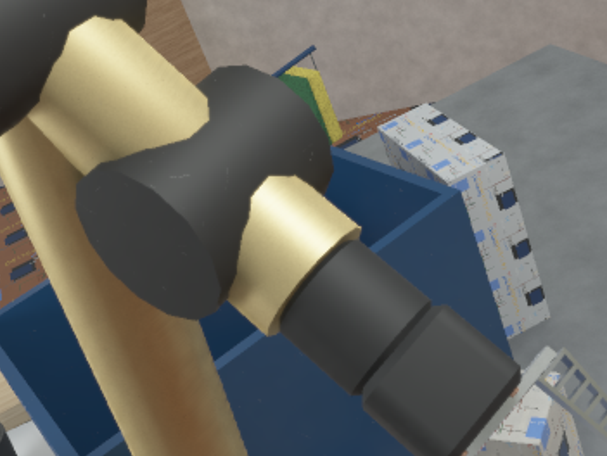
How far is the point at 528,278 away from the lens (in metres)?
0.939

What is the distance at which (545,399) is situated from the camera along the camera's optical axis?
2.408 ft

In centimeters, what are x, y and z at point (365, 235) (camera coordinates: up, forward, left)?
(-0.8, 99.7, -6.8)

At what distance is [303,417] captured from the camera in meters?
0.778

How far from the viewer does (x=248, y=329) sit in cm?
108.4

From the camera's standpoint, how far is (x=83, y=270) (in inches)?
17.87

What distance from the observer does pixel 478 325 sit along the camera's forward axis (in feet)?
2.852

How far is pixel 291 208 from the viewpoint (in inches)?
16.00

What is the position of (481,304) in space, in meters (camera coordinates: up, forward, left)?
(-0.072, 0.864, -0.167)

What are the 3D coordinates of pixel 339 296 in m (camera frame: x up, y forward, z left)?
(-0.029, 0.396, -0.016)

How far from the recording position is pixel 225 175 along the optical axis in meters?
0.398

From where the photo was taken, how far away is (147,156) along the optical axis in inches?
15.52
